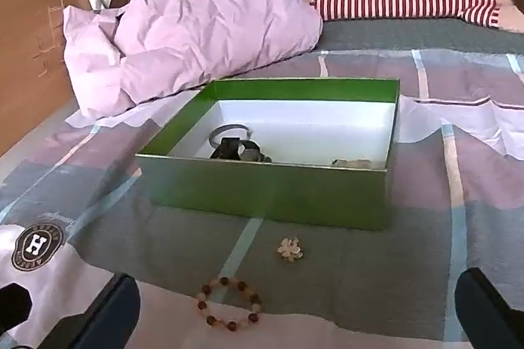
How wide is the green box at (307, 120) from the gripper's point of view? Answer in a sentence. The span of the green box at (307, 120) from edge to edge is 28.9 centimeters.
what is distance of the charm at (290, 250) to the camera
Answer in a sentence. The picture puts the charm at (290, 250) at a depth of 35.0 centimeters.
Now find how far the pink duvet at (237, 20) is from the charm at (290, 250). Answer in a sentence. The Euclidean distance from the charm at (290, 250) to the pink duvet at (237, 20) measures 54.5 centimeters.
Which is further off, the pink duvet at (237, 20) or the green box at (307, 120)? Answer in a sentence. Of the pink duvet at (237, 20) and the green box at (307, 120), the more remote from the camera is the pink duvet.
